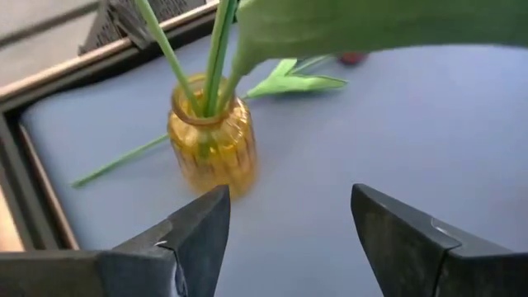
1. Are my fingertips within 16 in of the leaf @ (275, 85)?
Yes.
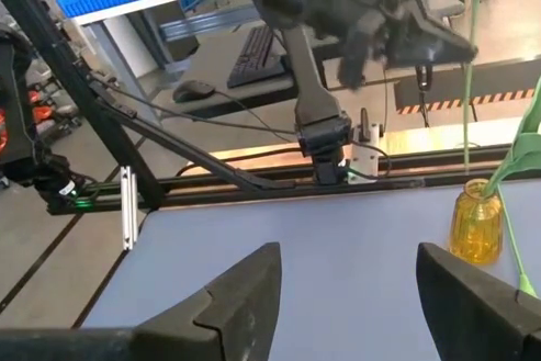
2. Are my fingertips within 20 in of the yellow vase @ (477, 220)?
Yes.
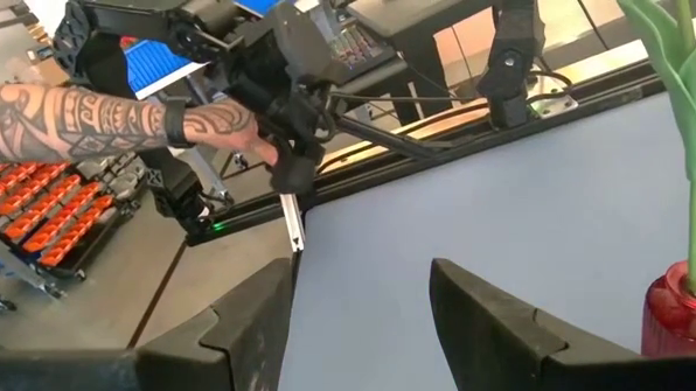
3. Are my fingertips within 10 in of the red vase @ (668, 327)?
Yes.
